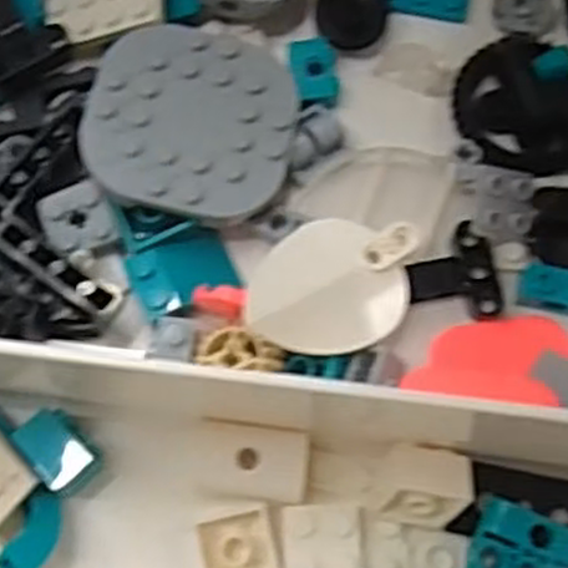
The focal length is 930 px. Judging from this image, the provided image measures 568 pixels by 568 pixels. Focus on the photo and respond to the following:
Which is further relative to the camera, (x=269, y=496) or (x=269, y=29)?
(x=269, y=29)

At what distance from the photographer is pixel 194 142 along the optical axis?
212 mm

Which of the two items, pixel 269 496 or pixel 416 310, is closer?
pixel 269 496

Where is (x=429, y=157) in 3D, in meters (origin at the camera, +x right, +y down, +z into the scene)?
(0.035, -0.030, 0.225)

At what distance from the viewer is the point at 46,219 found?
21.2 cm

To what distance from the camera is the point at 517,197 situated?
21.7 cm

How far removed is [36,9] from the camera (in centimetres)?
23.1

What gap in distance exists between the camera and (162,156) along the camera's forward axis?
20.9 centimetres

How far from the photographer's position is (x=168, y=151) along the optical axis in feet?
0.689

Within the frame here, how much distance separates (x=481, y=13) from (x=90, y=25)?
99mm

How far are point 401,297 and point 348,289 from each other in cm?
1.3

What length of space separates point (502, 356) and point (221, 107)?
3.37 inches

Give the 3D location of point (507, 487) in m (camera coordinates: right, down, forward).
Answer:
(0.048, 0.044, 0.207)

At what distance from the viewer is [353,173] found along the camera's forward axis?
0.224 meters

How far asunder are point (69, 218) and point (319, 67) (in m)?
0.071

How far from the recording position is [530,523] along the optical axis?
19.5 centimetres

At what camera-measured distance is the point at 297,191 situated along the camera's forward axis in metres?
0.222

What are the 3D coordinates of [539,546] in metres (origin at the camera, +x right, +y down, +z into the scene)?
(0.051, 0.053, 0.194)

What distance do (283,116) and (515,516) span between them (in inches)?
3.97

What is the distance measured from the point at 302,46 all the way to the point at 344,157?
0.098 ft

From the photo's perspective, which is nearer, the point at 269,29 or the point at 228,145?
the point at 228,145
